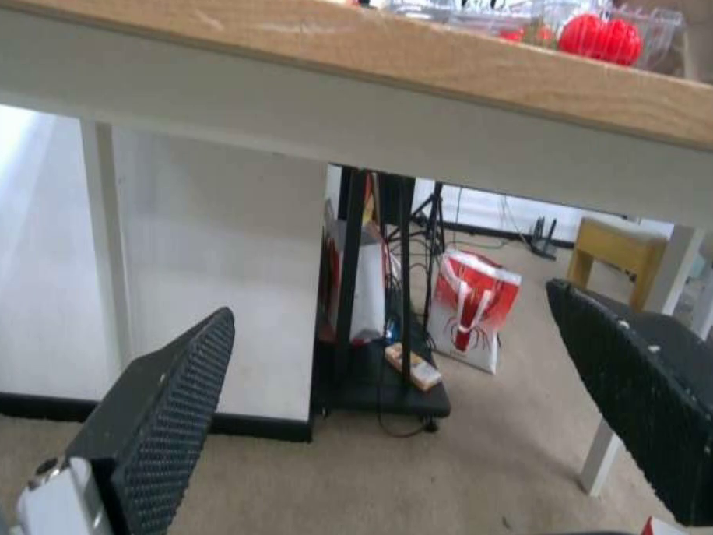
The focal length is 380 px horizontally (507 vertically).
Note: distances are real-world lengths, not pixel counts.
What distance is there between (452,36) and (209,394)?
6.14 inches

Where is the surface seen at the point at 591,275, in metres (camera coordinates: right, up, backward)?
(1.634, -0.042, -2.616)

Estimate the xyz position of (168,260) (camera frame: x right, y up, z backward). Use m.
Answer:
(-0.429, 0.011, -0.859)

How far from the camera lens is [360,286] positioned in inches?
45.04

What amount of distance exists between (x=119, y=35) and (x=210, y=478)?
0.873 meters

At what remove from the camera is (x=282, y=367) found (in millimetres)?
959

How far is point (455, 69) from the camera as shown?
182 mm

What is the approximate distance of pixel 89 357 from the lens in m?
0.915

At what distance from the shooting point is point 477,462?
1054 mm

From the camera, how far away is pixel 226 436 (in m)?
0.992

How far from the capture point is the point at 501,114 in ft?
0.674

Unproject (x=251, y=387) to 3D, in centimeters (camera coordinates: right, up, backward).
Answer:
(-26.9, -23.2, -96.7)

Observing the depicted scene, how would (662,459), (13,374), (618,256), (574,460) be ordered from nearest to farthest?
(662,459), (13,374), (574,460), (618,256)

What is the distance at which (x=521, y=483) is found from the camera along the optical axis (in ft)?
3.334

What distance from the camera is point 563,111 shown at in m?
0.188

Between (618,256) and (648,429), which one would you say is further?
(618,256)

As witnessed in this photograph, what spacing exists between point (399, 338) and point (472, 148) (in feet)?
3.826

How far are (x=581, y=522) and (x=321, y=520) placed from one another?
653mm

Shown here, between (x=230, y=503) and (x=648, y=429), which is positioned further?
(x=230, y=503)

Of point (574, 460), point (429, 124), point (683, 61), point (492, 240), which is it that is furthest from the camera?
point (492, 240)

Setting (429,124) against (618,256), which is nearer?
(429,124)

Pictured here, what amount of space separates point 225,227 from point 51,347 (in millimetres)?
491

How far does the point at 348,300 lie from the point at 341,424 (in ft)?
0.902
